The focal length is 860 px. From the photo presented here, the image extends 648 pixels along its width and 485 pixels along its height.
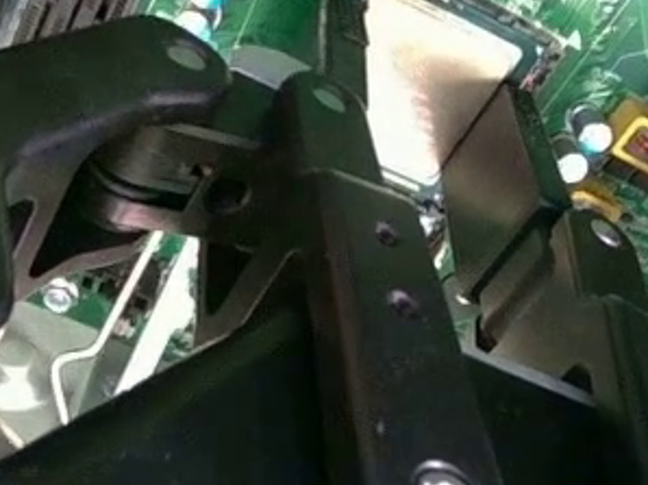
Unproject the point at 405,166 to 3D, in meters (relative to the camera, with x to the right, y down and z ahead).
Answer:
(0.015, -0.015, 0.162)

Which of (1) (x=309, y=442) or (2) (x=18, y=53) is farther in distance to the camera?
(2) (x=18, y=53)

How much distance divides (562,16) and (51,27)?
0.091m

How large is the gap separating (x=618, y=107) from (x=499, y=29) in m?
0.030

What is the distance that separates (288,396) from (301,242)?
20mm

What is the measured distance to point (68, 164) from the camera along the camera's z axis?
9.3cm

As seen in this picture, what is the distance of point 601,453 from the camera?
0.089 meters

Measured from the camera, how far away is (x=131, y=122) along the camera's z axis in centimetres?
9.7

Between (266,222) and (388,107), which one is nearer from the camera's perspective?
(266,222)

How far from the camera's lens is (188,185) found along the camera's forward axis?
108mm

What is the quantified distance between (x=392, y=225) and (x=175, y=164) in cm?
3.0

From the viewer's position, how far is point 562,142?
16.0 cm

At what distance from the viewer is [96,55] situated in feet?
0.326

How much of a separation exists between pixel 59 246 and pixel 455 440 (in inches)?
2.20

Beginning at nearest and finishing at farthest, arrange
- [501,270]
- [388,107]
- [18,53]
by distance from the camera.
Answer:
[18,53] < [501,270] < [388,107]

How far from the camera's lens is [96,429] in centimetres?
6.6

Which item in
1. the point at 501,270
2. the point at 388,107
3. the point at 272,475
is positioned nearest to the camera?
the point at 272,475

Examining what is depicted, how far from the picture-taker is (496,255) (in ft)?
0.426

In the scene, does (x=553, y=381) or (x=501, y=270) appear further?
(x=501, y=270)

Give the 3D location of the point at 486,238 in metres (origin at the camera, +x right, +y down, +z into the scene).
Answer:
(0.025, -0.001, 0.135)

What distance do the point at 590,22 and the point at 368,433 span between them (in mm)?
107

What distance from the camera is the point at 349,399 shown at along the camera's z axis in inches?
2.84

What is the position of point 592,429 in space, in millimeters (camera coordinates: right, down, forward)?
(28, 19, 91)
